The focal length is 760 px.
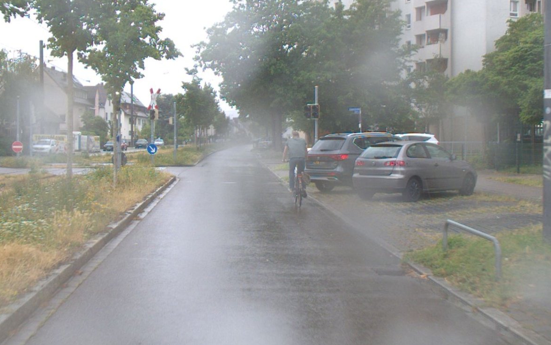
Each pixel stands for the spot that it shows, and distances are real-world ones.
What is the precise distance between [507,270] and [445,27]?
67334 millimetres

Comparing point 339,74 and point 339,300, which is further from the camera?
point 339,74

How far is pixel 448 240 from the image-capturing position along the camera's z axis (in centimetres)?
1039

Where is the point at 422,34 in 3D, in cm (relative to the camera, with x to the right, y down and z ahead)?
(1481, -1328, 7676)

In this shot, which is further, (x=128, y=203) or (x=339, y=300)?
(x=128, y=203)

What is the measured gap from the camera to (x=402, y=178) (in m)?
18.5

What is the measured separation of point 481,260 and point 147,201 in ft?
31.3

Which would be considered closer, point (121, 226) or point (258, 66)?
point (121, 226)

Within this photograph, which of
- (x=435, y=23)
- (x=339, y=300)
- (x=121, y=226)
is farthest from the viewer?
(x=435, y=23)

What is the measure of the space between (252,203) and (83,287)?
34.4ft

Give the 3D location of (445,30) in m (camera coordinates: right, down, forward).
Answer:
(16.49, -13.13, 74.04)

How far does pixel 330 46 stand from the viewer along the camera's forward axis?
5579cm

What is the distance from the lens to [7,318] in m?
5.92

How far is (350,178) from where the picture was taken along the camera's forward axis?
21546mm

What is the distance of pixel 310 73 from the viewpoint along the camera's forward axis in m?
56.2

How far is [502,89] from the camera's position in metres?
31.8

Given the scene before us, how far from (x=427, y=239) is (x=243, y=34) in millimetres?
50877

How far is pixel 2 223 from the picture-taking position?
32.1ft

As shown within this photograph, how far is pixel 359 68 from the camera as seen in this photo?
56.7 m

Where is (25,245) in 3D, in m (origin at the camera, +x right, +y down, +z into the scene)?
(-2.73, 0.76, 8.17)

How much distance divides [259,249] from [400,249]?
2.04 metres

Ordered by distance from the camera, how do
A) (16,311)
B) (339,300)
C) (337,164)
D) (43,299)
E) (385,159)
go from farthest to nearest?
(337,164) → (385,159) → (339,300) → (43,299) → (16,311)

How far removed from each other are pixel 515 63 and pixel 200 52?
130 ft
